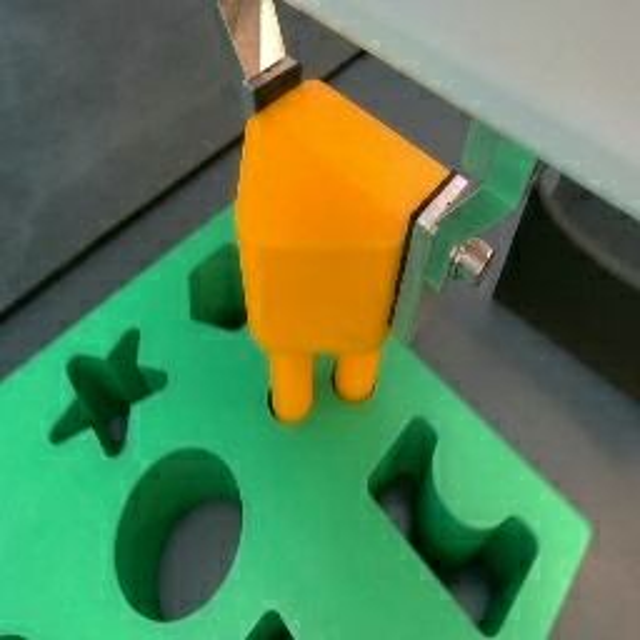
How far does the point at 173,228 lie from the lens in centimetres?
32.2

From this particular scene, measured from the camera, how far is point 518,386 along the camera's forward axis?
24.1cm

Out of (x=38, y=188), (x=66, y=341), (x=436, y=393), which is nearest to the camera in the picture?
(x=436, y=393)

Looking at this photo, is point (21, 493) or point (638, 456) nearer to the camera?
point (21, 493)

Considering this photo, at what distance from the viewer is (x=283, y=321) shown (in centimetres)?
13.0

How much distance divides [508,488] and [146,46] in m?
0.36

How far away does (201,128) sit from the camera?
36.2cm

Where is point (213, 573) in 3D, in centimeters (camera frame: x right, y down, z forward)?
(-4.9, 9.4, 19.3)

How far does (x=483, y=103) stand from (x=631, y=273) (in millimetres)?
194

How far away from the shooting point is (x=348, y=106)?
135 mm

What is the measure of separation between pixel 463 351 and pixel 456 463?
98 mm

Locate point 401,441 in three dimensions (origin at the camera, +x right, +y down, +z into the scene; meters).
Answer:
(0.041, 0.041, 0.182)

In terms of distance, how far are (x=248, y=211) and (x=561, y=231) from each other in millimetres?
190

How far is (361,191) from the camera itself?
0.11 meters

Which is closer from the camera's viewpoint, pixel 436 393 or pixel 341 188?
pixel 341 188

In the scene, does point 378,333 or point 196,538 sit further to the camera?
point 196,538

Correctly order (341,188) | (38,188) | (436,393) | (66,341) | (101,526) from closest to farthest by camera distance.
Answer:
(341,188) < (101,526) < (436,393) < (66,341) < (38,188)

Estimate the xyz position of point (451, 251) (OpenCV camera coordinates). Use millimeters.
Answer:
(39, -15, 109)

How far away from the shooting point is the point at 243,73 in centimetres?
12.9

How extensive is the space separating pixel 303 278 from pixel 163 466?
0.11 m

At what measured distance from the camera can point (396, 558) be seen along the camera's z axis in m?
0.15

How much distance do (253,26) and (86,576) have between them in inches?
6.53

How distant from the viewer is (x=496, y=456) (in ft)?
0.56
